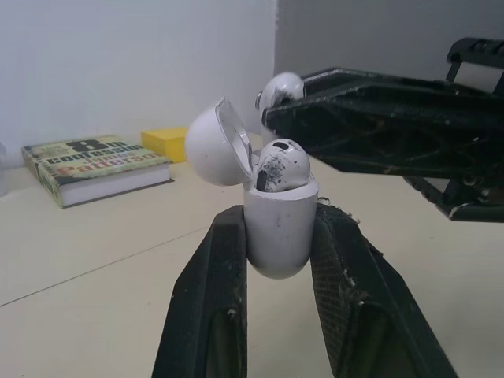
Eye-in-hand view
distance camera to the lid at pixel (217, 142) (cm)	7
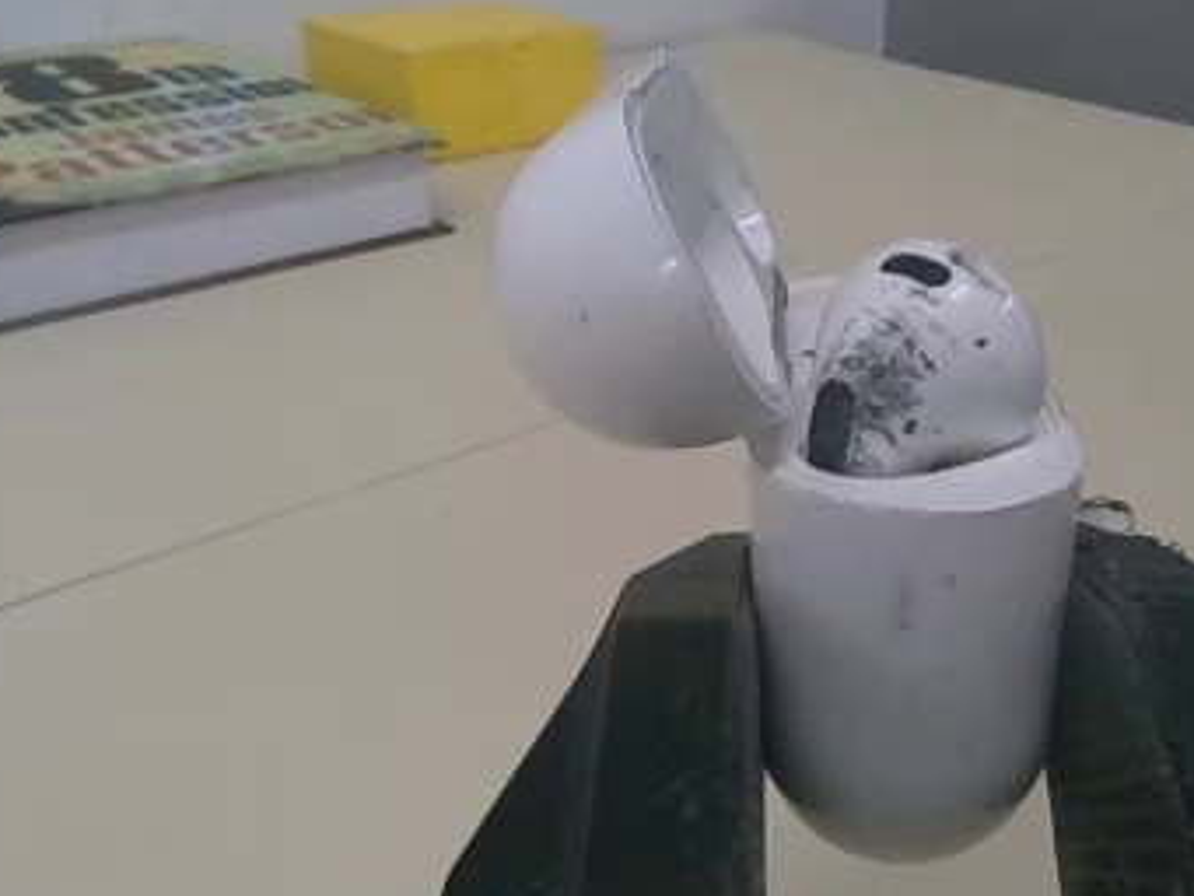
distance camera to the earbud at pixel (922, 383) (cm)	8
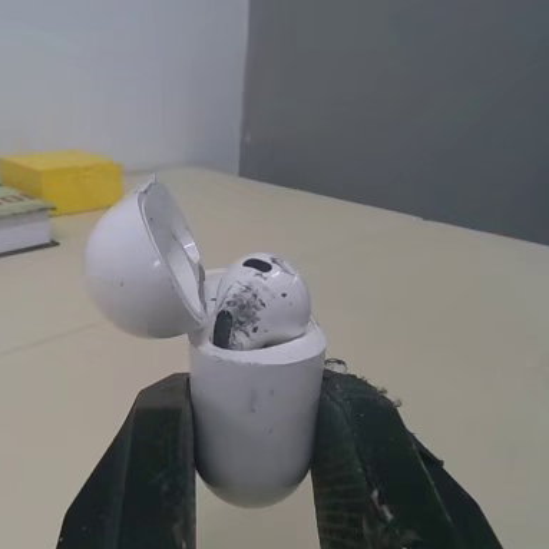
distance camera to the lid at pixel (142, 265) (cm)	7
